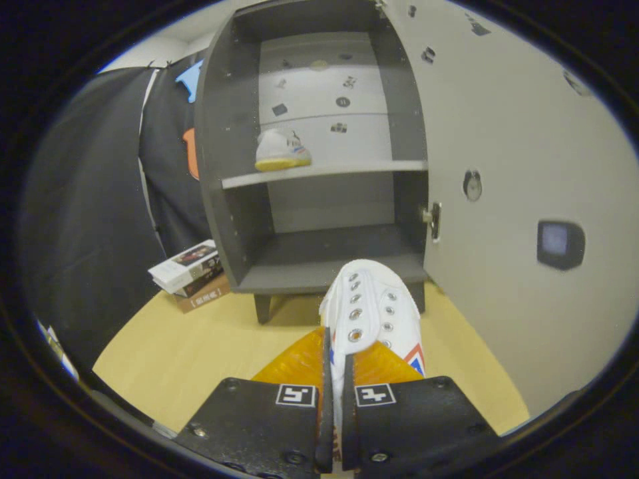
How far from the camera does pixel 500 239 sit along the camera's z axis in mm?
165

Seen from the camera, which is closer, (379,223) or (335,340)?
(335,340)

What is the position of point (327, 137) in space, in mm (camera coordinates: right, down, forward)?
(18, -315, 516)

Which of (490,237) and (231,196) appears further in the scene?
(231,196)

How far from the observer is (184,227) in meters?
0.87

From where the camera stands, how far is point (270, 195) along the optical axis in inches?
21.95

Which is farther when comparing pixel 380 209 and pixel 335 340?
pixel 380 209

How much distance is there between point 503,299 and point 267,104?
699 millimetres

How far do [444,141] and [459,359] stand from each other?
40.4 centimetres

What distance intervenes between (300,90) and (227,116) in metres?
0.29

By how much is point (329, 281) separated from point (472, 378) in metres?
0.32

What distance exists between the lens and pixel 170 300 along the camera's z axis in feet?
1.68

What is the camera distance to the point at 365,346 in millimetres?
109

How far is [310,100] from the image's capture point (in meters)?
0.47

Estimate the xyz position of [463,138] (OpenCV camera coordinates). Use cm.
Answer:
(17.6, -14.6, 19.1)

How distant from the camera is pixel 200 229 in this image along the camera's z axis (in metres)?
0.86

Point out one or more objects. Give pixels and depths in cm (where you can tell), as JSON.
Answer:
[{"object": "dark handle", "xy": [559, 244]}, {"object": "light wooden floor", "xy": [193, 346], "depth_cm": 33.9}, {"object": "hinge", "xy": [432, 219], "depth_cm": 30.3}, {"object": "dark grey shoe cabinet", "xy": [213, 166], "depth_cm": 28.8}, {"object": "yellow sole", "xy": [280, 165], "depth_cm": 30.7}]

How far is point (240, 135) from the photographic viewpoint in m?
0.38
